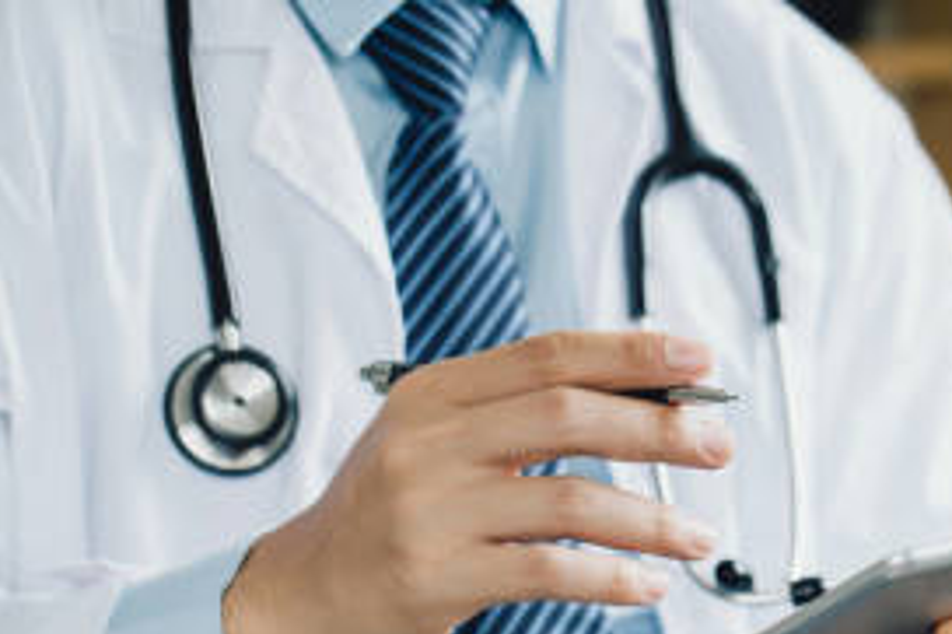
For the stethoscope chest piece, the width is 5 centimeters.
In camera coordinates, the pen has a depth of 127 centimeters.
